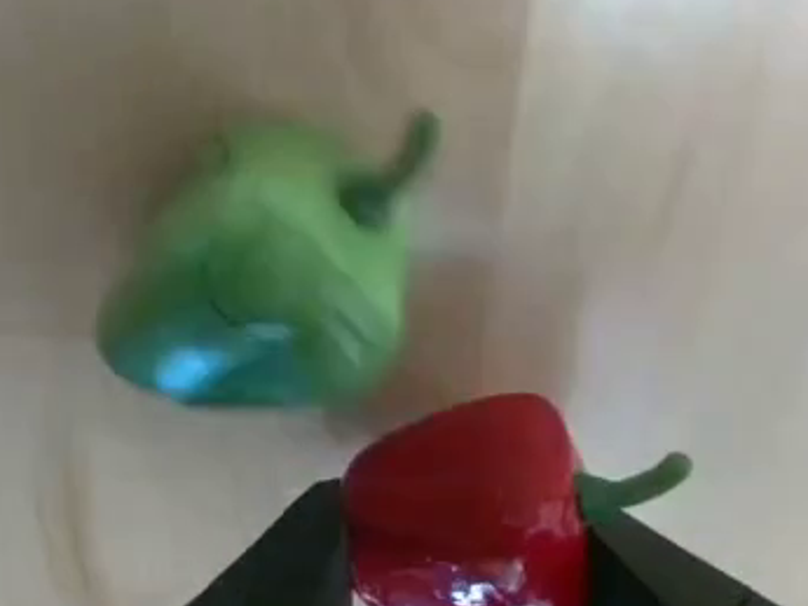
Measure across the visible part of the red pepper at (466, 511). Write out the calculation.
Physical size: about 3.1 cm
Endpoints: (352, 465), (584, 560)
Apparent size = sqrt((584 - 352)^2 + (560 - 465)^2) = 251 px
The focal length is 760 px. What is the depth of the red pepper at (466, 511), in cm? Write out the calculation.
Depth = focal length * physical size / apparent size = 760 * 3.1 / 251 = 9.4 cm
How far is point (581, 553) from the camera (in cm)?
9.1
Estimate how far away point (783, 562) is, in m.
0.139
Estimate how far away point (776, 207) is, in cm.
9.7
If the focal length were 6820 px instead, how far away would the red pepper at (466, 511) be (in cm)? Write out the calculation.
Depth = focal length * physical size / apparent size = 6820 * 3.1 / 251 = 84.2 cm
